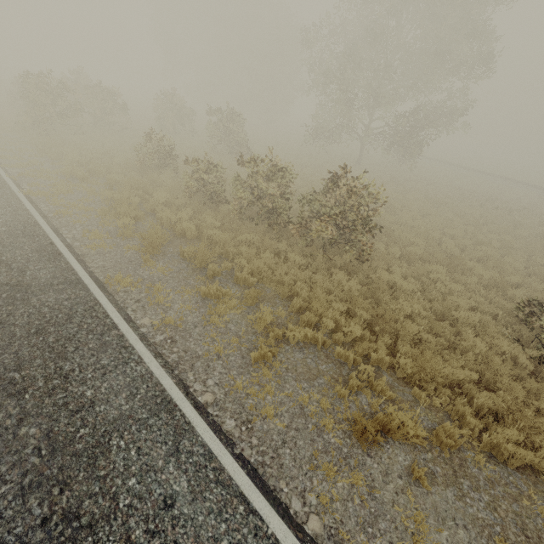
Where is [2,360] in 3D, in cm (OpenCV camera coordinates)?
(-447, 147, 450)

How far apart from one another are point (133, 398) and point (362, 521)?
3740mm

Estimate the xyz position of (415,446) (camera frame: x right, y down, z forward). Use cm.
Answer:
(246, 300, 468)

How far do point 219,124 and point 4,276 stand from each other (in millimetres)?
16704

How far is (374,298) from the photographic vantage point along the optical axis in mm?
8359

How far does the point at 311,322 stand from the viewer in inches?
261

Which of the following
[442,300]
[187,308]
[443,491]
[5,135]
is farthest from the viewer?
[5,135]

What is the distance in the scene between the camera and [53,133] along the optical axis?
17500 mm

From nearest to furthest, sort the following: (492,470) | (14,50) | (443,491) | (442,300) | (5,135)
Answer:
(443,491), (492,470), (442,300), (5,135), (14,50)

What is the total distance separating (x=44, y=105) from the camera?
16.7 m

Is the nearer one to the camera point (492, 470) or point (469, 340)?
point (492, 470)

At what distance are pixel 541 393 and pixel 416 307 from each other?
9.90 ft

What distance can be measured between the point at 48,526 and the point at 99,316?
348 cm

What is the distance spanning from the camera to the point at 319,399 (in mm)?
5121

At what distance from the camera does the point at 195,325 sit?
20.3ft

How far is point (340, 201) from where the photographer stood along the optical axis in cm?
905

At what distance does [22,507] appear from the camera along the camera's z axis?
10.2ft

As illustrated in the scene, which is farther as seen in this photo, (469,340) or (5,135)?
(5,135)

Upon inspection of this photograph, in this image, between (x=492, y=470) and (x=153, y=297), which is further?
(x=153, y=297)

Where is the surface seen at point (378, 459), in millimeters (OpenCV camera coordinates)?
(1728, 3036, 4406)

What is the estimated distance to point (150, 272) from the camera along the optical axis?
7.43 m
